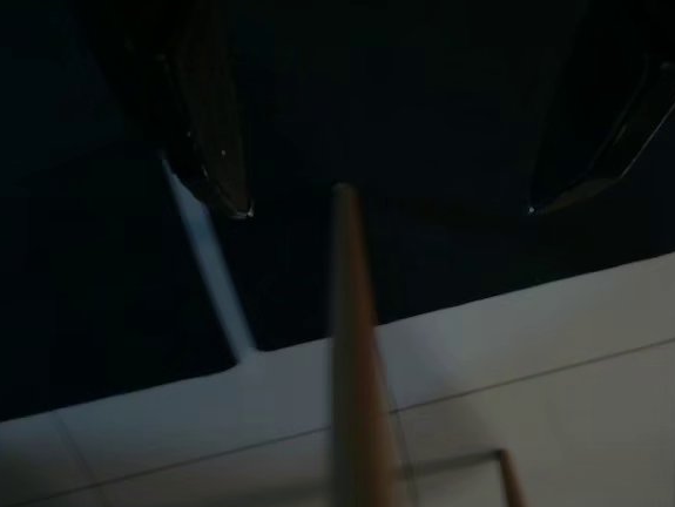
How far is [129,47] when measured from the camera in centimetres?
6.3

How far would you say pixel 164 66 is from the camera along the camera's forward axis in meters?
0.07

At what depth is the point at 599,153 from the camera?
0.08 metres

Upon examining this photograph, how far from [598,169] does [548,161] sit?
1.8 cm

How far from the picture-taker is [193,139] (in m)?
0.08

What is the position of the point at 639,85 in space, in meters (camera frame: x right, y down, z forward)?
(0.044, -0.024, 0.067)

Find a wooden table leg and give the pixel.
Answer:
(356,360)

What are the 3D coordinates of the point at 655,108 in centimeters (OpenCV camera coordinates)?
(4.7, -2.2, 6.9)

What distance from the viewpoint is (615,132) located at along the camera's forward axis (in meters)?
0.07

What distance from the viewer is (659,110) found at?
70mm

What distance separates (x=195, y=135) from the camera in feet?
0.25

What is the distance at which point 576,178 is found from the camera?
0.09 m
